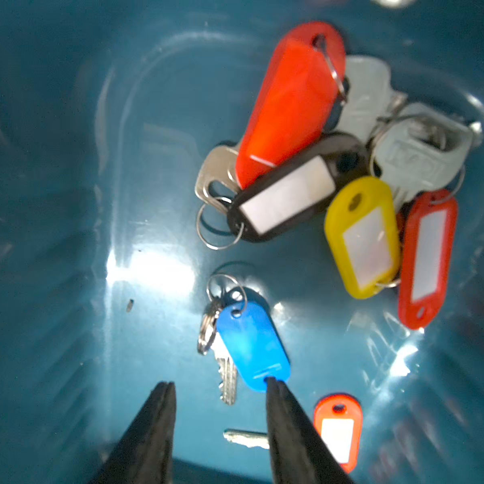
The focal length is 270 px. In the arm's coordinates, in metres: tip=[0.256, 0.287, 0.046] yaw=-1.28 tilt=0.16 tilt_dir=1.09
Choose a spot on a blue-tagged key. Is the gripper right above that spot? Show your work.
Blue-tagged key: at (253, 346)
Going straight down, the gripper lands at: (230, 348)
Offset right in the image: about 0.010 m
Offset up in the image: about 0.002 m
Image right, in the arm's axes = (cos(yaw), sin(yaw)) = (cos(-1.28), sin(-1.28)) = (0.287, -0.958)
Image up, in the arm's axes = (-sin(yaw), cos(yaw)) = (0.958, 0.287)
Move = offset right * image right + offset up * image up = 0.010 * (0.287, -0.958) + 0.002 * (0.958, 0.287) = (0.005, -0.009) m
Goal = tip + move = (0.256, 0.287) + (0.005, -0.009) = (0.261, 0.278) m
Distance to move = sqrt(0.005^2 + (-0.009)^2) = 0.010 m
Lined up (within 0.02 m)? 0.010 < 0.02, so yes
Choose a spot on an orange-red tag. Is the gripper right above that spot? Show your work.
Orange-red tag: at (339, 432)
Going straight down, the gripper lands at: (230, 348)
Offset right in the image: about 0.053 m
Offset up in the image: about -0.043 m
Image right, in the arm's axes = (cos(yaw), sin(yaw)) = (cos(-1.28), sin(-1.28)) = (0.287, -0.958)
Image up, in the arm's axes = (-sin(yaw), cos(yaw)) = (0.958, 0.287)
Move = offset right * image right + offset up * image up = 0.053 * (0.287, -0.958) + (-0.043) * (0.958, 0.287) = (-0.026, -0.063) m
Goal = tip + move = (0.256, 0.287) + (-0.026, -0.063) = (0.230, 0.224) m
Distance to move = sqrt((-0.026)^2 + (-0.063)^2) = 0.068 m
Lined up (within 0.02 m)? 0.068 >= 0.02, so no
